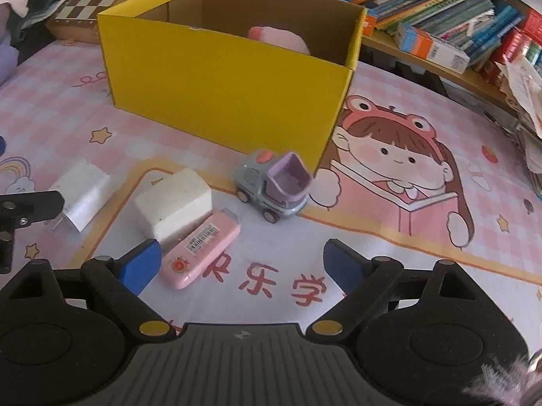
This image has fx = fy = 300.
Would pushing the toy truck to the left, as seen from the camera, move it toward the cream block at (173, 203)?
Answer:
Yes
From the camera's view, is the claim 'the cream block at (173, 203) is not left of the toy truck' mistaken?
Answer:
Yes
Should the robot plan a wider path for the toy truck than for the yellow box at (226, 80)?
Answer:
No
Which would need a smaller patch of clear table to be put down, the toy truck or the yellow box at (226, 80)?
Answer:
The toy truck
